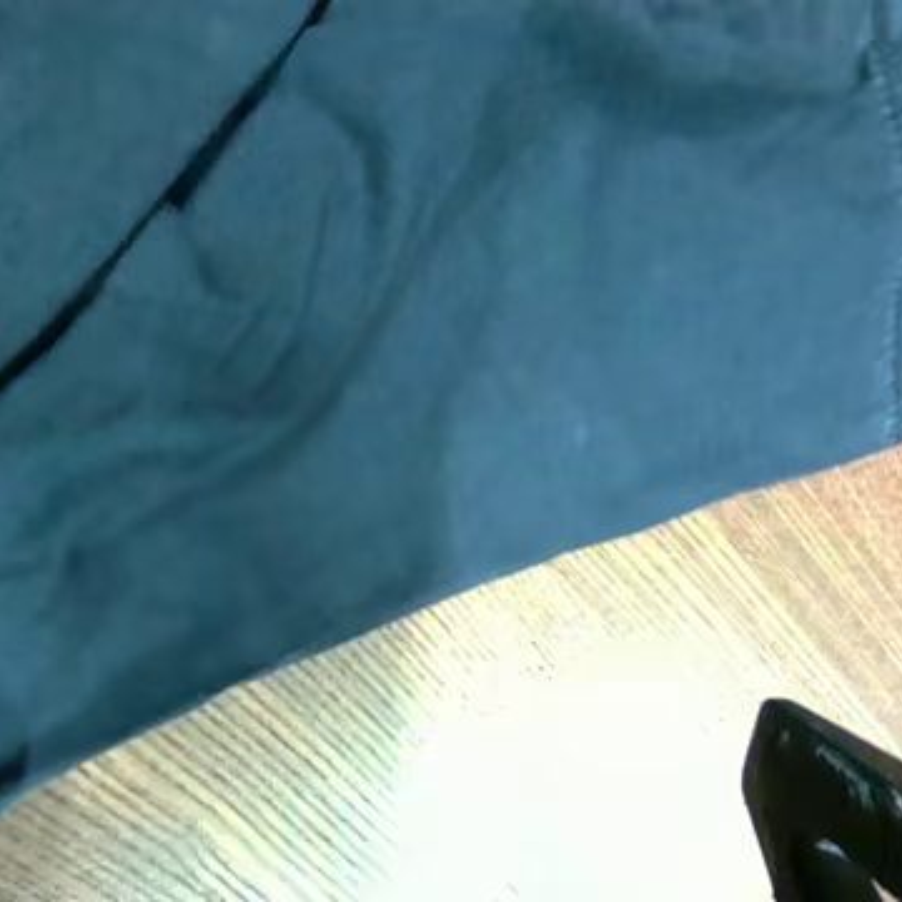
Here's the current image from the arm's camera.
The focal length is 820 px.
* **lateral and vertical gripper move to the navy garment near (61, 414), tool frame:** left: 4cm and up: 3cm
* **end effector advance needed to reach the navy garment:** 3cm
